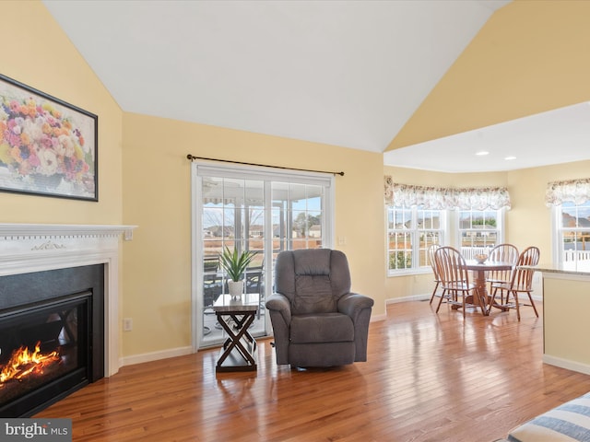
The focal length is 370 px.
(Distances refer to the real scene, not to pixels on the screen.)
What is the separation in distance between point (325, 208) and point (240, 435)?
300 centimetres

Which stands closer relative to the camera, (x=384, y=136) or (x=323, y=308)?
(x=323, y=308)

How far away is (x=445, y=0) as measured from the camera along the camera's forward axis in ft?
11.6

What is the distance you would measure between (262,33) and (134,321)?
2831 mm

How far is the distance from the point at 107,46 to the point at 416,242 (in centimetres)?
549

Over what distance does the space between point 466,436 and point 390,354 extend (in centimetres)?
147

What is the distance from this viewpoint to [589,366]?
3129 millimetres

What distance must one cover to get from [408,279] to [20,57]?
233 inches

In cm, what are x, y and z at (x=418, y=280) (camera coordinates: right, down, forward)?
(220, 106, 662)

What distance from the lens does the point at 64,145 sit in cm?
276

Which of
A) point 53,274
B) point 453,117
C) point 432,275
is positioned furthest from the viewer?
point 432,275

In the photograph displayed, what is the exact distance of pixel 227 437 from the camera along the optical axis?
2.17 metres

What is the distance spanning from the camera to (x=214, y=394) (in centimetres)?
276

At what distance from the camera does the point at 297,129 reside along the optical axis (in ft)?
14.2

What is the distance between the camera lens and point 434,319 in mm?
5023

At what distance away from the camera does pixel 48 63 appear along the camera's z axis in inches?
104

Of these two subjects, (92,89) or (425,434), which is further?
(92,89)

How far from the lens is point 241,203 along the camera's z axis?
4.11 metres

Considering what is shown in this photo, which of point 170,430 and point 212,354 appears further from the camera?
point 212,354

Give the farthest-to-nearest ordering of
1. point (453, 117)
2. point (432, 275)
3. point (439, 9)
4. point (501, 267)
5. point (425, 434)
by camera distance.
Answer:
point (432, 275), point (501, 267), point (453, 117), point (439, 9), point (425, 434)

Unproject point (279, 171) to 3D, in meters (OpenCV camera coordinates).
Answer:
(-0.18, -0.57, 4.31)

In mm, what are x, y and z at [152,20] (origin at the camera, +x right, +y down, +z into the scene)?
(-1094, -1541, 2865)

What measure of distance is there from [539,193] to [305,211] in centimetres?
453
